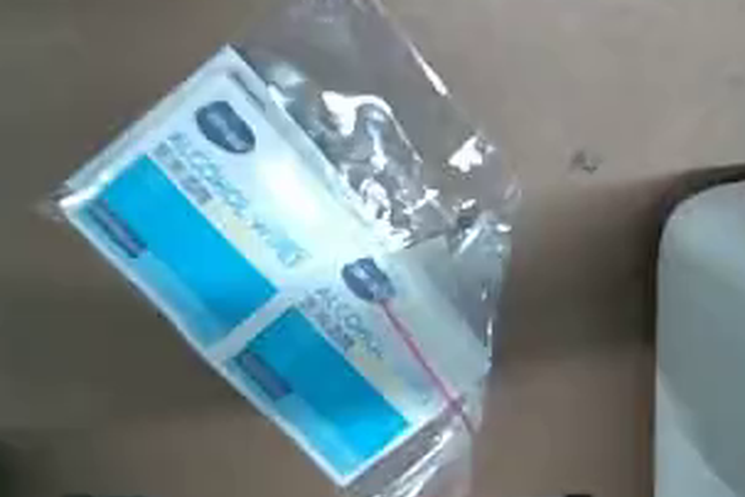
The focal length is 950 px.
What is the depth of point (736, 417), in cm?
19.1
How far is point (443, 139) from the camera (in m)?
0.226
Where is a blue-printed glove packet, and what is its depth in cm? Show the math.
Location: (311, 207)
Opposite edges: (192, 75), (483, 385)
Apparent size = √((483 − 192)² + (385 − 75)²) = 425 px
Actual size ≈ 10.7 cm
Depth = focal length × actual size / apparent size = 950 × 10.7 / 425 = 23.9 cm
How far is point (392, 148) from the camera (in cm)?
22.5
